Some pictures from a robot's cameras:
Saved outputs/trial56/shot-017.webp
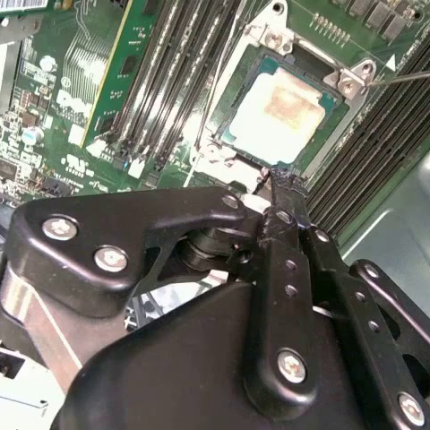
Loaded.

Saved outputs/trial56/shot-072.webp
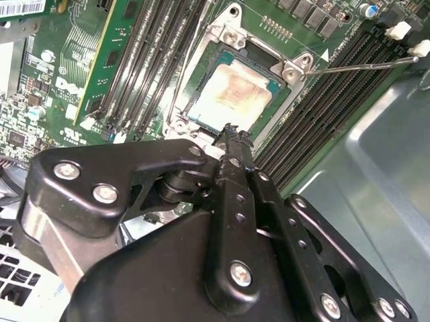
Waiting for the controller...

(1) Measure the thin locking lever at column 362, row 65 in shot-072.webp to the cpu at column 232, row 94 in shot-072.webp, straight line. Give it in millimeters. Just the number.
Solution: 86
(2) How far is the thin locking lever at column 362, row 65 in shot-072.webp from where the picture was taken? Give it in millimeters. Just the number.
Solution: 170
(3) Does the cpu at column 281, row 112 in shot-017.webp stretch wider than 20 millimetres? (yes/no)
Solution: yes
